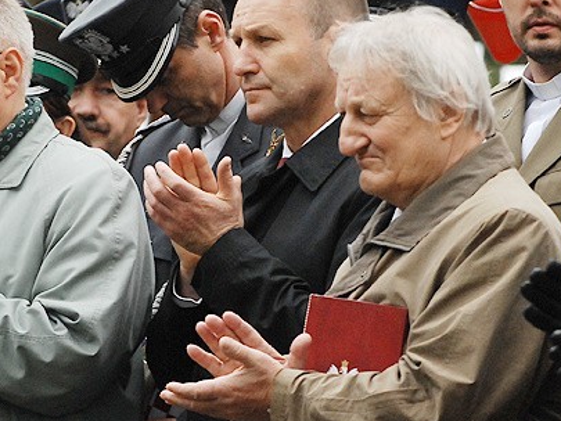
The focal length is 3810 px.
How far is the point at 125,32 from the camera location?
1064cm

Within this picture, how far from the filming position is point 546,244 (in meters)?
7.92

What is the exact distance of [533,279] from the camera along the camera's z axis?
6.90 metres

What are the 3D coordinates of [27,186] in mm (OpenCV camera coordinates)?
(-641, -61, 9626)

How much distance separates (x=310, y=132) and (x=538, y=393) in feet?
6.29

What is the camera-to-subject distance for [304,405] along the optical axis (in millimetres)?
7935

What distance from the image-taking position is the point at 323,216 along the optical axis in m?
9.48

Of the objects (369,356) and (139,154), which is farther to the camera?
(139,154)

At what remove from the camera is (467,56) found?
8361 millimetres

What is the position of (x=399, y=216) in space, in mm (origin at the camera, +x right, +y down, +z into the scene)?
(262, 14, 8375)

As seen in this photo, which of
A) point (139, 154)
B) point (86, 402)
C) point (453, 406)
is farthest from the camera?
point (139, 154)

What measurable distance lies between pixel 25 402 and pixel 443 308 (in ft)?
5.21

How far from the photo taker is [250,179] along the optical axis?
32.5 ft

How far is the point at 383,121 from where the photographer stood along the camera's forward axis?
8298 millimetres

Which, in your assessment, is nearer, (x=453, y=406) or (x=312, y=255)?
(x=453, y=406)

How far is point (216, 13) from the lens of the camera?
36.0 ft

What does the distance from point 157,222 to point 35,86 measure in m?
2.80

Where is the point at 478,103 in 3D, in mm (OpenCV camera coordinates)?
(437, -237, 8391)

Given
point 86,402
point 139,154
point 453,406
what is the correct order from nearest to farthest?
point 453,406 < point 86,402 < point 139,154

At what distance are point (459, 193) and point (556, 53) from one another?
7.02ft

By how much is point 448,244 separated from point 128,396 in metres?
1.91

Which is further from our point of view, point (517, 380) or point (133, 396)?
point (133, 396)

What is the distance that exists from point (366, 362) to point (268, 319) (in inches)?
35.0
